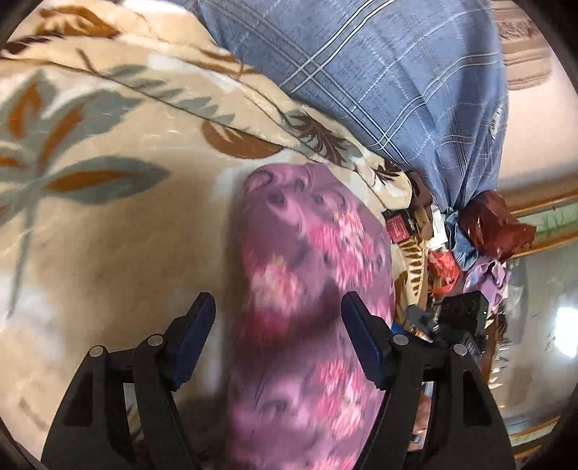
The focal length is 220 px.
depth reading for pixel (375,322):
3.4 inches
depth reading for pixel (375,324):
3.3 inches
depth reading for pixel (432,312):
19.6 inches
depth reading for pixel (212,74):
5.6 inches
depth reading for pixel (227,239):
5.6 inches
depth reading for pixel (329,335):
4.3 inches
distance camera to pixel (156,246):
4.2 inches
